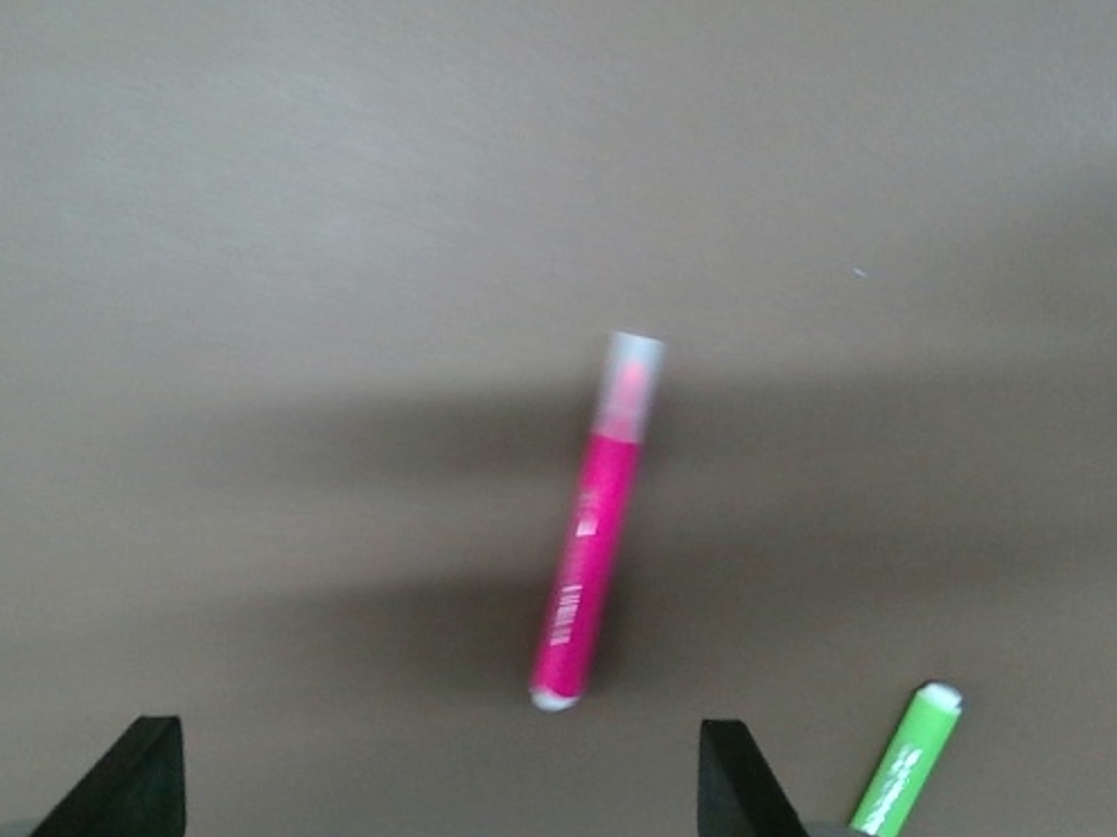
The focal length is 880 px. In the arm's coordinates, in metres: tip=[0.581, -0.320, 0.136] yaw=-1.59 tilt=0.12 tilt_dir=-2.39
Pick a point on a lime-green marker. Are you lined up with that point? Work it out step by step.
Lime-green marker: pixel (903, 759)
Spot straight below the gripper: (435, 518)
Offset right in the image ≈ 0.170 m
Offset up in the image ≈ -0.098 m
Image right, in the arm's axes = (cos(yaw), sin(yaw)) = (cos(-1.59), sin(-1.59)) = (-0.019, -1.000)
Image up, in the arm's axes = (-sin(yaw), cos(yaw)) = (1.000, -0.019)
Move = offset right × image right + offset up × image up = 0.170 × (-0.019, -1.000) + (-0.098) × (1.000, -0.019) = (-0.101, -0.168) m
Goal = tip + move = (0.581, -0.320) + (-0.101, -0.168) = (0.480, -0.488) m
Distance to move = √((-0.101)² + (-0.168)²) = 0.196 m
Lined up (within 0.02 m)? 0.196 ≥ 0.02, so no
